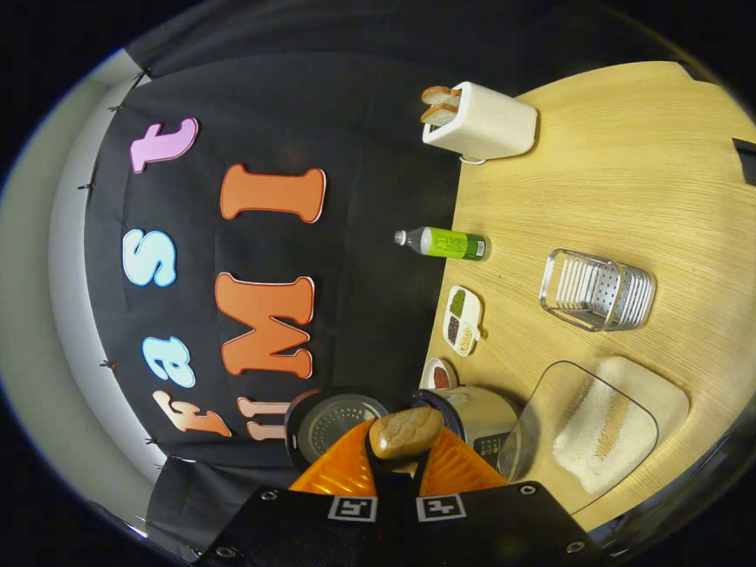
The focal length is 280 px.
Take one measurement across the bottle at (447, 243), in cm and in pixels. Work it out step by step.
Physical span: about 20.0 cm
Edges: (394, 238), (486, 247)
Span in the image = sqrt((486 - 394)^2 + (247 - 238)^2) = 92 px
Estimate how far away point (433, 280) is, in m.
0.881
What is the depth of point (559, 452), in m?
0.291
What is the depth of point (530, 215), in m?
0.447
